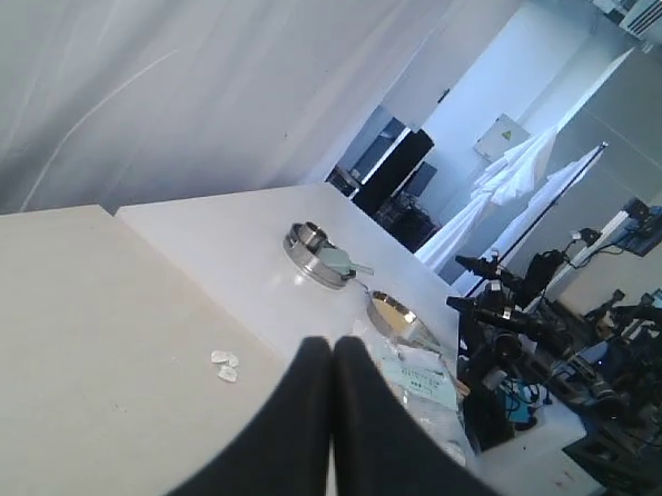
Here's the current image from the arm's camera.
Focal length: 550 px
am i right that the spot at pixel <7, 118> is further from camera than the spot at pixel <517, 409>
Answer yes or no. no
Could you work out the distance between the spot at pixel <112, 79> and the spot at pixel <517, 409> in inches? 55.5
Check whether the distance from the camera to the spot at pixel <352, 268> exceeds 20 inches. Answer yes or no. yes
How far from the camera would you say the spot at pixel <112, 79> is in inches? 37.3
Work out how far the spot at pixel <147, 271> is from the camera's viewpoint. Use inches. 35.5
